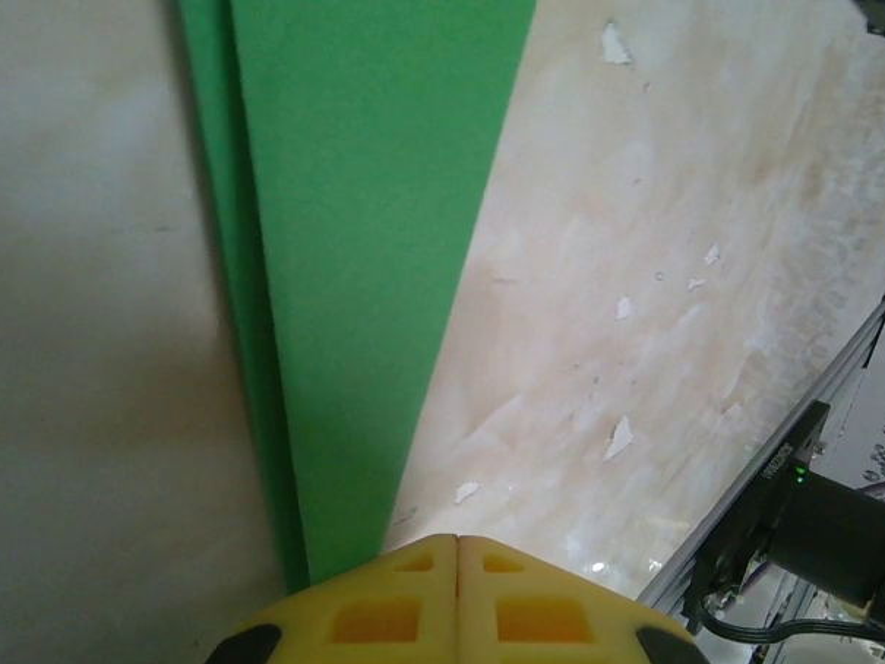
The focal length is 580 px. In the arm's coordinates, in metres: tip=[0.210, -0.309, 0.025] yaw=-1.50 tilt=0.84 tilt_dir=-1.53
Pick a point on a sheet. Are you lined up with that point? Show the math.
Sheet: at (359, 277)
Spot straight below the gripper: (412, 534)
Gap right in the picture ≈ -0.010 m
Gap up in the picture ≈ 0.050 m
Picture right, in the arm's axes = (cos(yaw), sin(yaw)) = (cos(-1.50), sin(-1.50)) = (0.071, -0.997)
Picture up, in the arm's axes = (-sin(yaw), cos(yaw)) = (0.997, 0.071)
Move = gap right · picture right + gap up · picture up = -0.010 · (0.071, -0.997) + 0.050 · (0.997, 0.071) = (0.049, 0.014) m
Goal = tip + move = (0.210, -0.309) + (0.049, 0.014) = (0.259, -0.295) m
Distance to move = √(0.049² + 0.014²) = 0.051 m
Lined up (within 0.02 m)? 0.051 ≥ 0.02, so no
